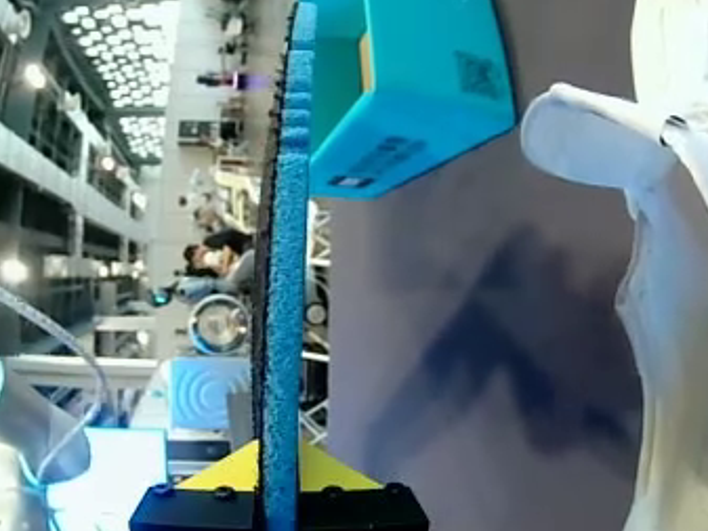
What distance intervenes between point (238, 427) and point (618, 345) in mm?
2746

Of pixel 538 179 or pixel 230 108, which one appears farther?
pixel 230 108

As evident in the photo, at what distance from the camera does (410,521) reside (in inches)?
2.90

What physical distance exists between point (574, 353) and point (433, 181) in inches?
10.93

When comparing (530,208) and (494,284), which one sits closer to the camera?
(530,208)

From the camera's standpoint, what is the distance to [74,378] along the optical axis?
5484mm

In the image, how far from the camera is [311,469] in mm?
92

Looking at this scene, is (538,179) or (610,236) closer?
(610,236)

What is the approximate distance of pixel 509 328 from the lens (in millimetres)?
383

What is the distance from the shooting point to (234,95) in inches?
258.46

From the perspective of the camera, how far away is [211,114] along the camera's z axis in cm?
665.1

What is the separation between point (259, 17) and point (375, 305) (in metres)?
6.62

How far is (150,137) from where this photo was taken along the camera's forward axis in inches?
270.19

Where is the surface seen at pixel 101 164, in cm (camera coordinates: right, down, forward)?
(-435.7, -183.6, 671.7)

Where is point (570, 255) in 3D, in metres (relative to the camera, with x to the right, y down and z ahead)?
(0.169, -0.009, 0.314)

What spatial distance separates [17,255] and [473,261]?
7.61 meters

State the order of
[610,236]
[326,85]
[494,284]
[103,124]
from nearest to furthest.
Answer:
1. [610,236]
2. [494,284]
3. [326,85]
4. [103,124]

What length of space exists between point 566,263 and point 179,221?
7.07 m

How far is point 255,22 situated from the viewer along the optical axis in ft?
19.96

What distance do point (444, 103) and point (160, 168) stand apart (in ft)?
23.73

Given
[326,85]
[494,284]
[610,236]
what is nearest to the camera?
[610,236]

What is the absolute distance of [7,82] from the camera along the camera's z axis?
4.96m

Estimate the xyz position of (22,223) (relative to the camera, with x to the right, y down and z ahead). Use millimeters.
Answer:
(-5420, -761, 5785)
